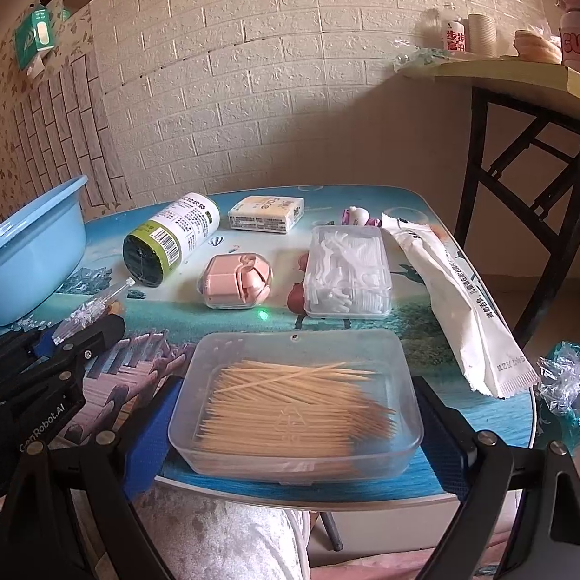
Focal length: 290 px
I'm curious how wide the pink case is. 4.7 centimeters
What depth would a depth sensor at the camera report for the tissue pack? 25.4 centimeters
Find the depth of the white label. 20.3 centimeters
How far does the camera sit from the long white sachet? 14.4 centimeters
